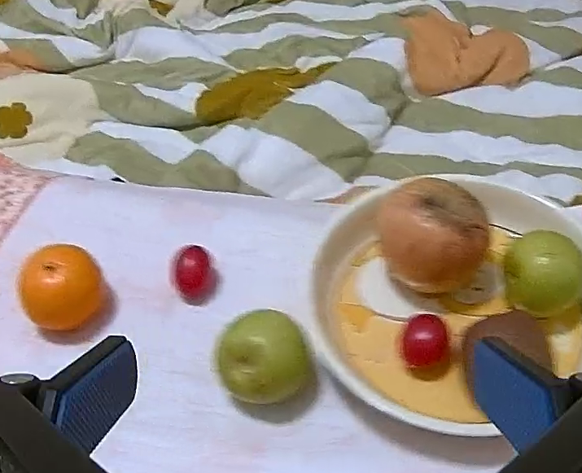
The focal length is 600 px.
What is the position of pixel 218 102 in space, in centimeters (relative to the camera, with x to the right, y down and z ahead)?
(-10.7, -19.6, 87.6)

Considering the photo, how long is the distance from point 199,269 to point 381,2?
2.890 ft

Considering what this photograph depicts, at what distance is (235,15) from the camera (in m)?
1.15

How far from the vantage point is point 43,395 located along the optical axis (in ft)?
0.32

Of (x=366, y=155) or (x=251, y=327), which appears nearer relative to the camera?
(x=251, y=327)

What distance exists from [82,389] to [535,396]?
84 mm

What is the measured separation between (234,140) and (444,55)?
38.1 centimetres

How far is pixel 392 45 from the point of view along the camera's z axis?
88.8cm

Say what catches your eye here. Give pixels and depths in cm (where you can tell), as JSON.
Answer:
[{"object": "small red tomato", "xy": [424, 340], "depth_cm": 33.5}, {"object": "brown kiwi", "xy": [516, 332]}, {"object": "green apple", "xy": [544, 271], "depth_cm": 33.7}, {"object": "large blotchy reddish apple", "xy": [435, 234], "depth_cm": 34.3}]

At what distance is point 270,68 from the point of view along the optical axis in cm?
96.6

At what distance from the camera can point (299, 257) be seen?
42.4cm

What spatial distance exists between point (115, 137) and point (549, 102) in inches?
25.64

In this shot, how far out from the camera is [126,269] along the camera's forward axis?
42.7 cm

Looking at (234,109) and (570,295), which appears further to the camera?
(234,109)

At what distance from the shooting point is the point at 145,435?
33.4 centimetres

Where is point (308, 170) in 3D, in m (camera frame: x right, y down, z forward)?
(0.021, -0.081, 0.747)

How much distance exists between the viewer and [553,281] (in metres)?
0.34

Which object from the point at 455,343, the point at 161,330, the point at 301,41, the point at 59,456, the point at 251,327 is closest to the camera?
the point at 59,456
